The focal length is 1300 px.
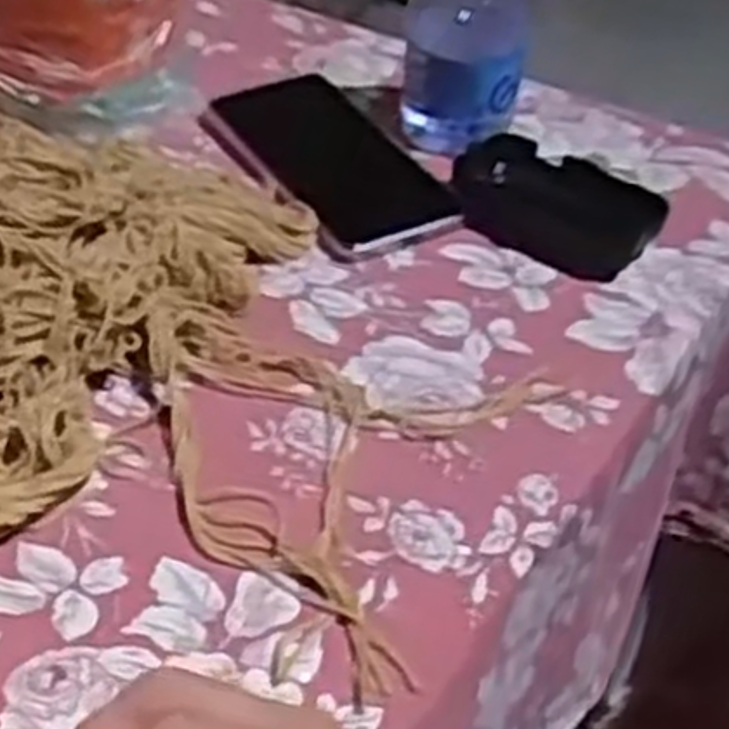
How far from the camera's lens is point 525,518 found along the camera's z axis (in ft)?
1.782

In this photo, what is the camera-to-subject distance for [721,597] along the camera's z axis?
964 mm

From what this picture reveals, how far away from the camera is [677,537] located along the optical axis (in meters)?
0.894

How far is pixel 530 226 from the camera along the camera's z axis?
0.688 meters

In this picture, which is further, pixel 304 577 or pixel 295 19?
pixel 295 19

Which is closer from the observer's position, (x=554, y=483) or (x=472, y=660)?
(x=472, y=660)

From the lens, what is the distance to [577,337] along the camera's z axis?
2.088 feet

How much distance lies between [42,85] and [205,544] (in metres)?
0.319

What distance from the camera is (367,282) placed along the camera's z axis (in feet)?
2.171

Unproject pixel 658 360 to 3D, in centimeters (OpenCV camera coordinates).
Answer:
(13.7, -0.1, 62.7)

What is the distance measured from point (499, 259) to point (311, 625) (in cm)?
25.4

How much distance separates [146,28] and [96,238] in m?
0.183

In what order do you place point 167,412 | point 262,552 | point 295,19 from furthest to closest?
point 295,19 > point 167,412 > point 262,552

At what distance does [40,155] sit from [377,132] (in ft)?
0.751

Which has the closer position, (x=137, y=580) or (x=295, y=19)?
(x=137, y=580)

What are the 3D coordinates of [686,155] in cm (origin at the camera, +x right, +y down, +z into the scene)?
(17.8, -11.5, 75.4)

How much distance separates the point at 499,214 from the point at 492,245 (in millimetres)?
23

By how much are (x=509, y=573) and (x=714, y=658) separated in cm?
56.3

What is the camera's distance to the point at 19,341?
567 millimetres

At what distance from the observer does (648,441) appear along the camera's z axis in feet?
2.096

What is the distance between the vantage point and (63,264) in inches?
22.87

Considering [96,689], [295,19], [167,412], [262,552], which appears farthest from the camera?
[295,19]

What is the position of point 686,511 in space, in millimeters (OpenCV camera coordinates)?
(214, 98, 880)
